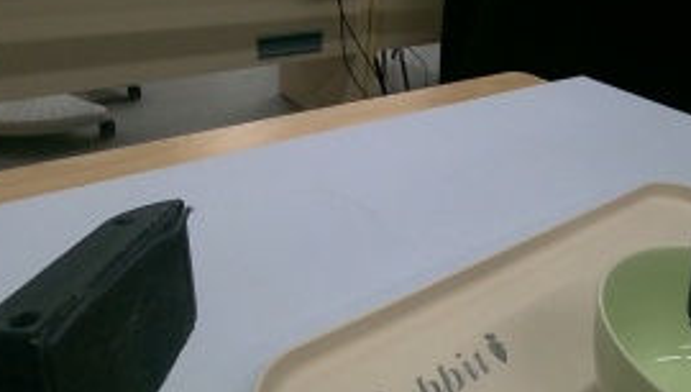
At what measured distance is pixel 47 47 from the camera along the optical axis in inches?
47.66

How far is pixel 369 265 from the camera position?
336 millimetres

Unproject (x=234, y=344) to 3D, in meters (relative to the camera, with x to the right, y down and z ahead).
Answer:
(-0.054, 0.073, 0.277)

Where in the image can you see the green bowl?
(676, 377)

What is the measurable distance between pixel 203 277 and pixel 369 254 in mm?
100

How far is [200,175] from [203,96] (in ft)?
5.425

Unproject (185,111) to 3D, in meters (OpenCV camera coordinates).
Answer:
(-0.524, -0.279, 1.858)

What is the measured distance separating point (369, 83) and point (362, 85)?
27 millimetres

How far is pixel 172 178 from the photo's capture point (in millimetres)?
418

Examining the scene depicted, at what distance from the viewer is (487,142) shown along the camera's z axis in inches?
19.88

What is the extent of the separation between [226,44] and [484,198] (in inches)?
45.47

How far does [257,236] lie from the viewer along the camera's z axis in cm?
35.8

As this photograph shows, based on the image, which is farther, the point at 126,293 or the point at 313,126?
the point at 313,126

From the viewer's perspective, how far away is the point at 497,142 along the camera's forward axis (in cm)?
50.6

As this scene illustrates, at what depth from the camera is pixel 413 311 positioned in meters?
0.296

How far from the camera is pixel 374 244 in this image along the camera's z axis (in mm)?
356

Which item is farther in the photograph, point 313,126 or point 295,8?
point 295,8

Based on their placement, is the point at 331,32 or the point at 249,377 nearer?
the point at 249,377
